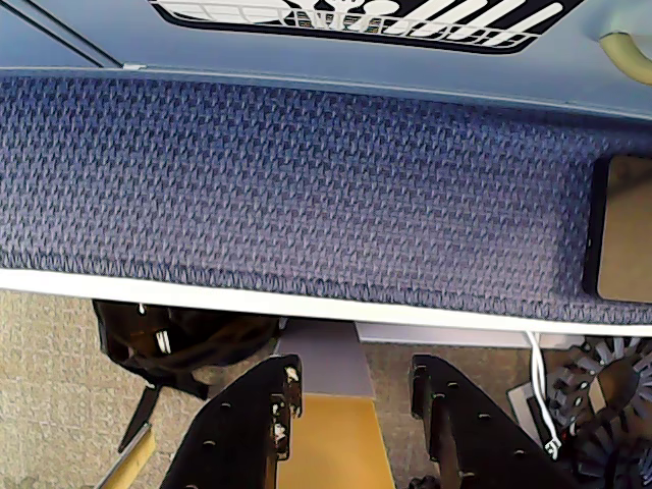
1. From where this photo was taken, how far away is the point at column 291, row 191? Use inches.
about 9.2 in
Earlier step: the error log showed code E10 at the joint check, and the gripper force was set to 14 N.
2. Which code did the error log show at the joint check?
Code E10
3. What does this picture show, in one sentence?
A wrist camera looks past two dark gripper fingers at a woven blue mat on a white-edged surface, with a dark bag and a white cable on the floor below.
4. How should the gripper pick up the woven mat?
Pinch it gently by its near edge and lift slowly so it doesn't bunch up.
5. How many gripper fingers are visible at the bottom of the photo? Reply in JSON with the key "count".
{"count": 2}
